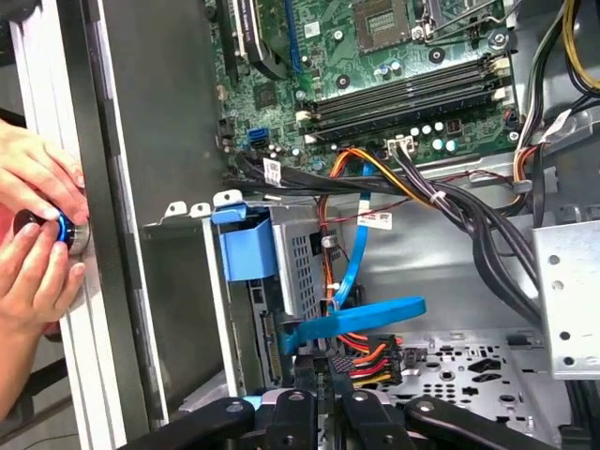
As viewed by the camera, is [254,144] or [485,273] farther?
[254,144]

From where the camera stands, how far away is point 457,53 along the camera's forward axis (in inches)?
11.09

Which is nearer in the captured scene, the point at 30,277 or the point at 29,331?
the point at 30,277

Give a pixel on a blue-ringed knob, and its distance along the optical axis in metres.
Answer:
(65, 229), 0.421 metres

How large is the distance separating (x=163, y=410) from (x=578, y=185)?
25.2 centimetres

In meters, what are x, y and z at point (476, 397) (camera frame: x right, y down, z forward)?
(0.106, 0.100, 0.219)

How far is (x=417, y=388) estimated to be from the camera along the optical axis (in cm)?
24.2

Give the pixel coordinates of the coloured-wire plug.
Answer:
(388, 354)

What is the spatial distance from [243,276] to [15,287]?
0.341 m

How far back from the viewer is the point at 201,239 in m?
0.305

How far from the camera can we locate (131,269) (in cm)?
20.9

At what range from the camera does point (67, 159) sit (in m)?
0.444

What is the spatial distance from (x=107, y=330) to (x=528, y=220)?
0.835 ft

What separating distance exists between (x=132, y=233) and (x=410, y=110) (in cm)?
20.6

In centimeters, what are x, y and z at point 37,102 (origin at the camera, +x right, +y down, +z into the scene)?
(-33.4, -16.2, 47.2)

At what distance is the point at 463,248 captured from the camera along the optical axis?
1.003 ft

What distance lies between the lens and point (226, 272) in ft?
0.650

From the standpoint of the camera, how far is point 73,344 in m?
0.475

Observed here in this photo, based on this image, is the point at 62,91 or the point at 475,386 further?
the point at 62,91
